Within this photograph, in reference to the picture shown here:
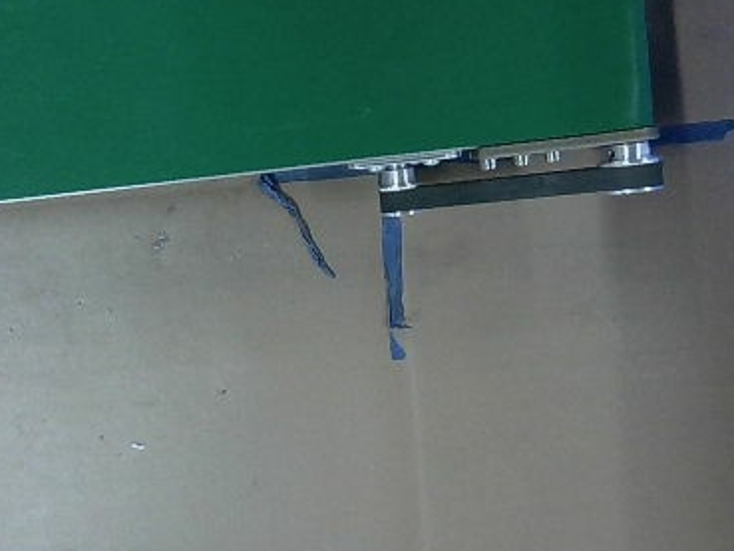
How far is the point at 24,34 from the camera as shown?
0.38 metres

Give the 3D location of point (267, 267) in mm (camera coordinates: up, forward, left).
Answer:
(4, 472, 51)

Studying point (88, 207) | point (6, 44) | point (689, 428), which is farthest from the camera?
point (689, 428)

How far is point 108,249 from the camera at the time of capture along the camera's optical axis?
0.47m

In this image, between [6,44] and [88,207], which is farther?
[88,207]

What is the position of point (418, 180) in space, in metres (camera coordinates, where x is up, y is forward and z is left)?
(0.044, 0.426, -0.024)

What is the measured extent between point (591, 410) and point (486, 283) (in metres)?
0.09

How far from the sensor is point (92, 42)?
1.265ft

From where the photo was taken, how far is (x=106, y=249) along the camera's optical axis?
0.47 m

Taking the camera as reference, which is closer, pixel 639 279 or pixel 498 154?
pixel 498 154

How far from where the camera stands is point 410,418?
19.17 inches

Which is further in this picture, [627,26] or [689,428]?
[689,428]

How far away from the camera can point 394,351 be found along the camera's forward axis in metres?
0.48

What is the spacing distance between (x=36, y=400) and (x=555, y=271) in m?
0.28

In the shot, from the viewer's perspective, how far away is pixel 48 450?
478mm

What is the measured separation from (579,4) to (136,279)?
0.25m

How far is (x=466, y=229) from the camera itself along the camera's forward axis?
1.561ft

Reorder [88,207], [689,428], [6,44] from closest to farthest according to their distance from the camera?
[6,44], [88,207], [689,428]

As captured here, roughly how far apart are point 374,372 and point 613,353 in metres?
0.12

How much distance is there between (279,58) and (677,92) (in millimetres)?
211

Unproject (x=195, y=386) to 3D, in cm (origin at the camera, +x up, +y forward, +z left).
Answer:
(-5.8, 47.8, 8.9)

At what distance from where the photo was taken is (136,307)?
0.47 meters

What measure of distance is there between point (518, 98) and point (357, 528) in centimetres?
24.1
